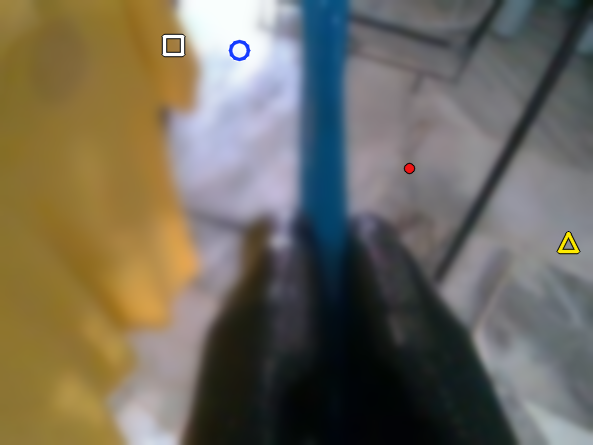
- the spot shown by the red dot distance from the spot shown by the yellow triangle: 0.372 metres
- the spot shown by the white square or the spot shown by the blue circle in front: The spot shown by the white square
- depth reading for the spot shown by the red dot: 1.089 metres
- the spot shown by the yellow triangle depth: 1.040 metres
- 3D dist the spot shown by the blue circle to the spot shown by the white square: 0.874 metres
